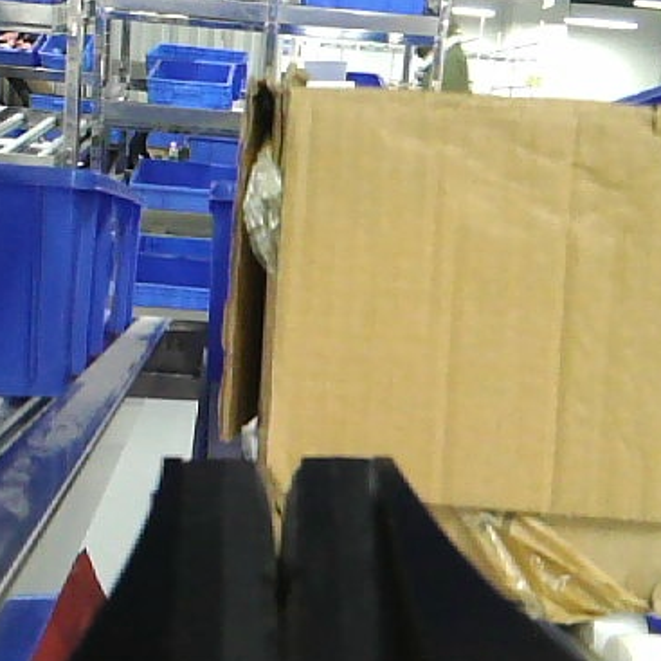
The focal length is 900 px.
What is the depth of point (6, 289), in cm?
62.2
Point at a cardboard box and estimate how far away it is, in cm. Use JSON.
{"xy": [575, 308], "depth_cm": 32.5}
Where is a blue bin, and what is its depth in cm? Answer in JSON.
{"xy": [51, 251], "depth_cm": 62.9}
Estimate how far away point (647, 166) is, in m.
0.324
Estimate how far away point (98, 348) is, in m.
0.749
